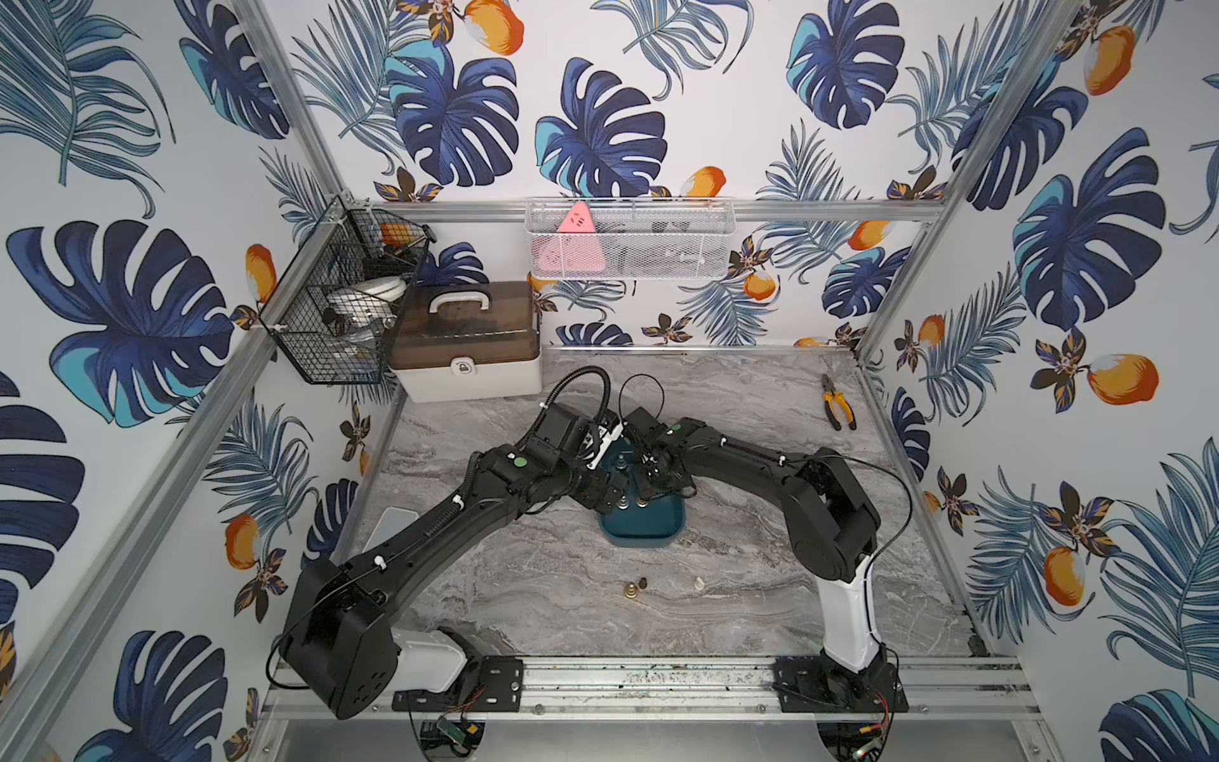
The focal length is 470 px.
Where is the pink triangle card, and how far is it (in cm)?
(576, 238), 94.2 cm
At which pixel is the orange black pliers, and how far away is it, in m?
(832, 398), 1.135 m
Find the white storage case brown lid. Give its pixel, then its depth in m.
(461, 340), 1.041 m
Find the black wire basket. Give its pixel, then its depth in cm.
(333, 312), 85.3 cm
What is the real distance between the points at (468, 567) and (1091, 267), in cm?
108.4
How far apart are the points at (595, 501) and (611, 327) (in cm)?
61.7
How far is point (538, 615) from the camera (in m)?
0.832
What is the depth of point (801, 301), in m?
1.151
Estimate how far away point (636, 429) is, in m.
0.775
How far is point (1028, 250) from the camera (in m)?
0.771
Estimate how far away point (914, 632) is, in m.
0.814
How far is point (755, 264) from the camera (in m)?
1.077
